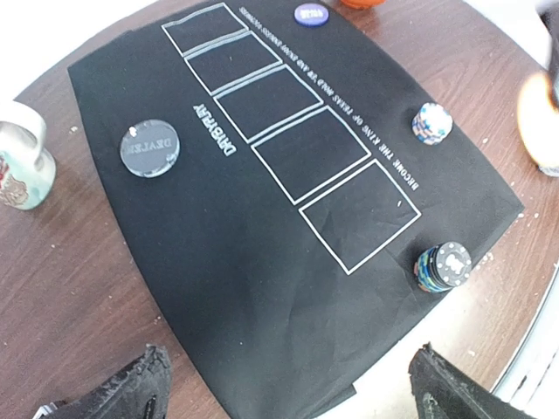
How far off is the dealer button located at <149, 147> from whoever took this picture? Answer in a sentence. Looking through the camera, the dealer button located at <149, 147> is about 26 cm away.
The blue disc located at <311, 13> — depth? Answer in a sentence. From where the picture was taken, the blue disc located at <311, 13> is about 34 cm away.
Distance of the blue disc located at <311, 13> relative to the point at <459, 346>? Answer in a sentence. The 3D distance between the point at <459, 346> and the blue disc located at <311, 13> comes to 44 cm.
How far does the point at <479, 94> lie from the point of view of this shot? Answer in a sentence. Relative to the camera, the point at <479, 94> sits at a depth of 33 cm.
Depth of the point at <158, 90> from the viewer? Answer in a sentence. The distance between the lens and the point at <158, 90> is 29 cm.
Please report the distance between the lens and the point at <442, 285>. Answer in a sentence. In this image, the depth of the point at <442, 285> is roughly 22 cm.
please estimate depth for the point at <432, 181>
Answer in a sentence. Along the camera's viewing axis, the point at <432, 181> is 28 cm out.
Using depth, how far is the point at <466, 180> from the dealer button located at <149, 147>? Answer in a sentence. A straight line from the point at <466, 180> to the dealer button located at <149, 147> would be 33 cm long.
